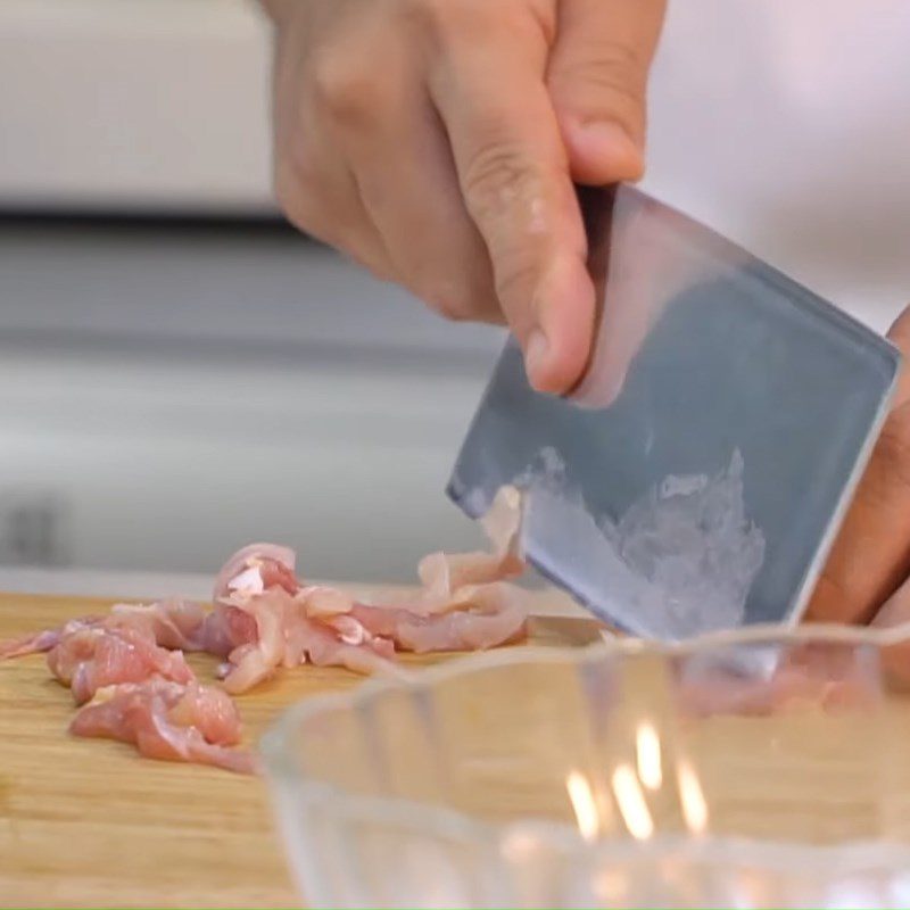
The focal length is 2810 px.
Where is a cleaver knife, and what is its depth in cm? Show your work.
Location: (684, 433)
Edge pixels: (615, 625), (749, 256)
Span in the image = √((749 - 615)² + (625 - 256)²) = 393 px
Actual span ≈ 8.5 cm
Distance from the camera = focal length · actual span / span in the image = 2810 · 8.5 / 393 = 60.8 cm
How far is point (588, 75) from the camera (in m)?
0.638
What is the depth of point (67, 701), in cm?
64.6
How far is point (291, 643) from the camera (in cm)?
67.0
